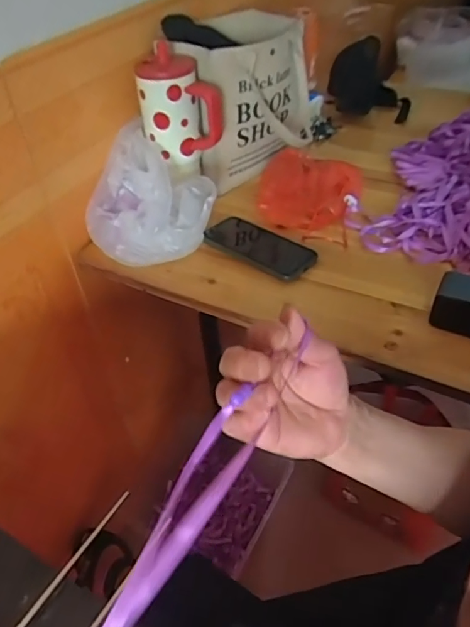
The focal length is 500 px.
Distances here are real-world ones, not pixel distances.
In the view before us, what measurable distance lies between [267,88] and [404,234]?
31.7 cm

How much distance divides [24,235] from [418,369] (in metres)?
0.55

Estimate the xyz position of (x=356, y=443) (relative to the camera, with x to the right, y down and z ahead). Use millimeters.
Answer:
(93, 100, 381)

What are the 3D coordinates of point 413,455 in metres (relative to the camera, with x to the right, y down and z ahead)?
(0.144, 0.115, 0.400)

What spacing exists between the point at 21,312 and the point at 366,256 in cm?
50.3

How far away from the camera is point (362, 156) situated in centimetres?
93.3

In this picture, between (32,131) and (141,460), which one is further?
(141,460)

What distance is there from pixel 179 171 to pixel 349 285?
0.32 m

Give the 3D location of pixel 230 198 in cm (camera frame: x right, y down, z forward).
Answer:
(-0.7, -19.5, 84.2)

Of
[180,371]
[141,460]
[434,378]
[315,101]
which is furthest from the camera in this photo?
[180,371]

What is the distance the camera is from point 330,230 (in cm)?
75.4

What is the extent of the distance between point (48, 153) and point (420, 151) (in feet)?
2.02

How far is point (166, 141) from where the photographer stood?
74.9cm

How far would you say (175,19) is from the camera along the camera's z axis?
805mm

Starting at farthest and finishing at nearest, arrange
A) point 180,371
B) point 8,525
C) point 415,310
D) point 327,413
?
point 180,371, point 8,525, point 415,310, point 327,413

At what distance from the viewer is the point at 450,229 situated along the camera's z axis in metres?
0.72

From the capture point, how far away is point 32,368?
812 millimetres

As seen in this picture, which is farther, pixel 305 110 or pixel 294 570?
pixel 294 570

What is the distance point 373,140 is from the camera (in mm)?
999

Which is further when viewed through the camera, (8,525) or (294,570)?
(294,570)

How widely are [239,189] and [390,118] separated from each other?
431 mm

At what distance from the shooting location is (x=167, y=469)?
122.8cm

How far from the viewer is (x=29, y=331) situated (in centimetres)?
75.8
